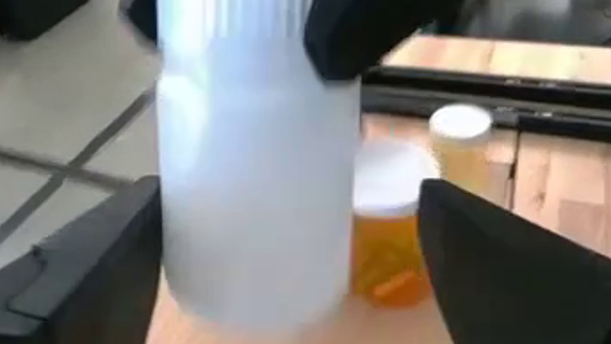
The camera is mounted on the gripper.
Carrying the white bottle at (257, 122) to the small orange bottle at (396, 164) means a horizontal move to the right in the frame.
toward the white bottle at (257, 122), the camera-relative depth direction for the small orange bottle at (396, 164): closer
